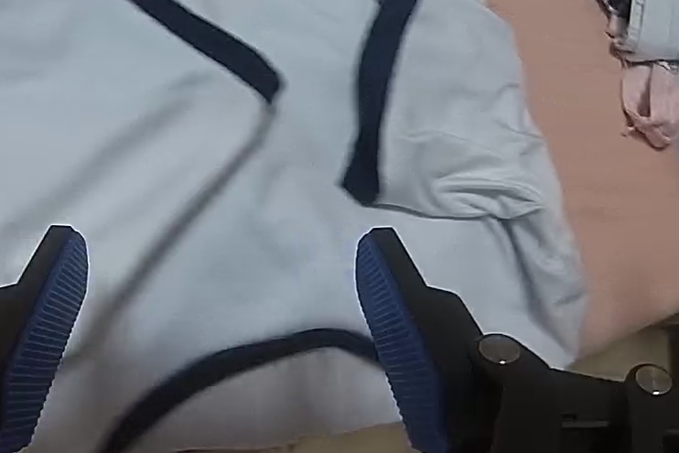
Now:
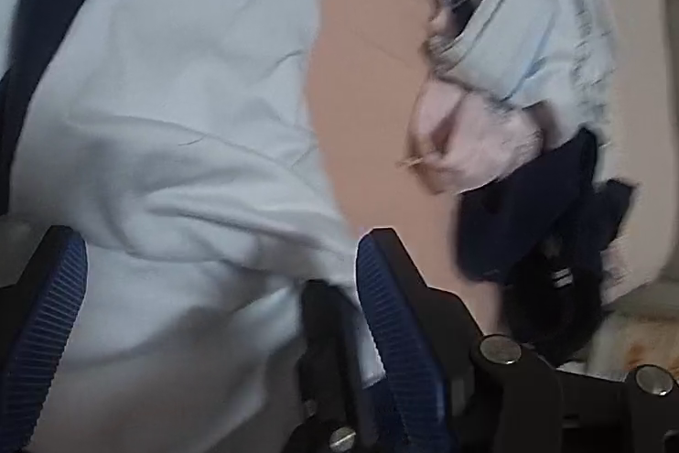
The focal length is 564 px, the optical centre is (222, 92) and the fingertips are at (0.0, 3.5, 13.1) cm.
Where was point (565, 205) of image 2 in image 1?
out of view
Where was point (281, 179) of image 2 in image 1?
[510, 165]
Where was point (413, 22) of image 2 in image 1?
[599, 35]
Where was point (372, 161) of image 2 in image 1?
[597, 140]
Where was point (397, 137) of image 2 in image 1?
[617, 116]
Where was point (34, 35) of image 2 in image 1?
[368, 109]
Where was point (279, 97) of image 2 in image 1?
[506, 114]
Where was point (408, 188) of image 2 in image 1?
[639, 149]
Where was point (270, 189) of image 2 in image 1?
[503, 170]
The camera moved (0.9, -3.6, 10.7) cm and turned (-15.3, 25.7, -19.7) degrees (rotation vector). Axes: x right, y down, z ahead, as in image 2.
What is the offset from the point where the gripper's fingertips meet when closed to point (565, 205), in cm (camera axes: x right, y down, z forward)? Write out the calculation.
Match in image 1: out of view, so can't triangulate
Depth ≈ 28.4 cm
Right of the camera ≈ 20.3 cm
Down from the camera ≈ 6.7 cm
Offset = (right, down, depth) - fingertips = (20.3, 6.7, 28.4) - (0.0, 3.5, 13.1) = (20.3, 3.2, 15.3) cm
Between the fingers? no
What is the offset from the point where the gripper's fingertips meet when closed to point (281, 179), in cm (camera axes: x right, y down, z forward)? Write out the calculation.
Match in image 1: (510, 165)
Lens distortion: too large to triangulate
Depth ≈ 14.1 cm
Right of the camera = (x - centre x) * depth / focal length = (281 - 222) * 14.1 / 564 = 1.5 cm
Down from the camera = (y - centre y) * depth / focal length = (179 - 92) * 14.1 / 564 = 2.2 cm
Offset = (right, down, depth) - fingertips = (1.5, 2.2, 14.1) - (0.0, 3.5, 13.1) = (1.5, -1.3, 1.0) cm
Between the fingers? maybe
